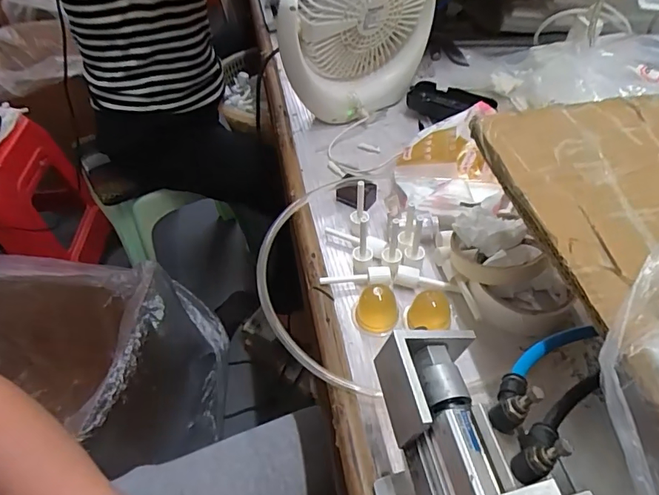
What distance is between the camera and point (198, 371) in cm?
89.0

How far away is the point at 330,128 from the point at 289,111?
0.076 metres

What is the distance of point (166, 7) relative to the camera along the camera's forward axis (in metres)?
0.770

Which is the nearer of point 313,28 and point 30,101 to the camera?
point 313,28

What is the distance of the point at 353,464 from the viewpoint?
32.4 cm

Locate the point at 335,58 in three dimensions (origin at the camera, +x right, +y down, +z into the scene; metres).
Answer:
(0.008, -0.226, 0.561)

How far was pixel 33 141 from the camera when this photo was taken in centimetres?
111.1

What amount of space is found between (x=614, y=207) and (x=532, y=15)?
588 millimetres

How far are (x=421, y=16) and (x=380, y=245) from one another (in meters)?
0.313

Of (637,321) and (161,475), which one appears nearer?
(637,321)

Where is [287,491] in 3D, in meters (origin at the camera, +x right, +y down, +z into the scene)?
(-0.042, 0.245, 0.471)

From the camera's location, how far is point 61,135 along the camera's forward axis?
1199 mm

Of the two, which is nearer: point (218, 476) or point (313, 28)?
point (218, 476)

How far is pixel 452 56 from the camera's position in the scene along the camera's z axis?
2.387 ft

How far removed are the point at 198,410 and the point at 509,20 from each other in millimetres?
876

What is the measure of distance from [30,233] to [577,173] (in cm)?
112.1

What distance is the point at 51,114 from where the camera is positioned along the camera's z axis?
119.6 cm

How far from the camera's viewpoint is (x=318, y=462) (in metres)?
0.494

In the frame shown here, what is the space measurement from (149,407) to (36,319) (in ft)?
0.908

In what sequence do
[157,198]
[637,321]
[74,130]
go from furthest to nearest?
[74,130], [157,198], [637,321]

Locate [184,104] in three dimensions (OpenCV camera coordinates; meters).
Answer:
(-0.266, -0.264, 0.863)

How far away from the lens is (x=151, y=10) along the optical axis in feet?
2.496

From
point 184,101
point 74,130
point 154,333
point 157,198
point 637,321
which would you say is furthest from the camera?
point 74,130
